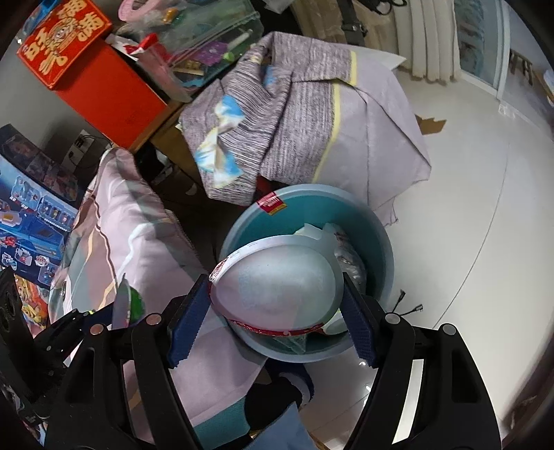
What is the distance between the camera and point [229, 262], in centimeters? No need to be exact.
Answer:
11 cm
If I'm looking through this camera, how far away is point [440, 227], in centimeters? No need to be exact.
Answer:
54 cm
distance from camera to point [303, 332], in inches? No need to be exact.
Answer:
4 in
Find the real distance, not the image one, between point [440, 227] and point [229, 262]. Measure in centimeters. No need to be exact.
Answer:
72 cm
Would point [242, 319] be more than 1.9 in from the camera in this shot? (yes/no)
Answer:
Yes
